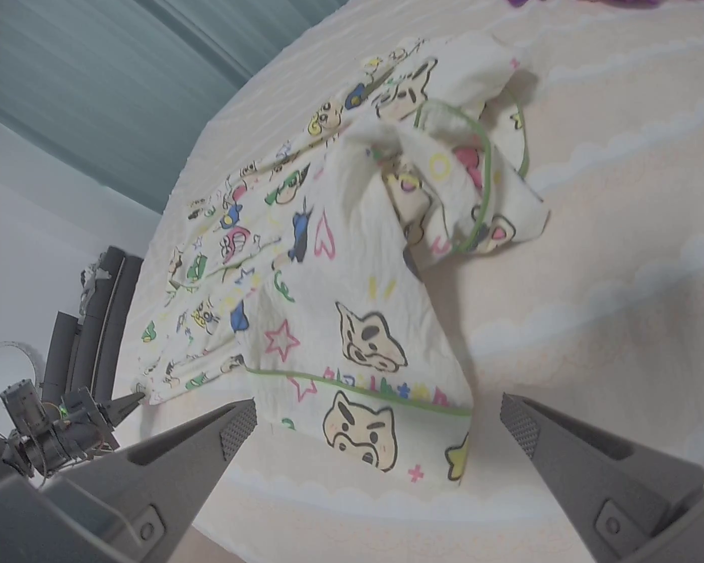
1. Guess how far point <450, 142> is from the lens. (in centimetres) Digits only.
12.9
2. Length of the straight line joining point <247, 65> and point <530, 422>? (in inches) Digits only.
67.5
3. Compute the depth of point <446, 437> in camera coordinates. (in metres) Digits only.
0.106
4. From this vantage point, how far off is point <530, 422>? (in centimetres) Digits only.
6.7
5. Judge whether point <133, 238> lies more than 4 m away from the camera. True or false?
False.
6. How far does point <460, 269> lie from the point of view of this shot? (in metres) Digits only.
0.134
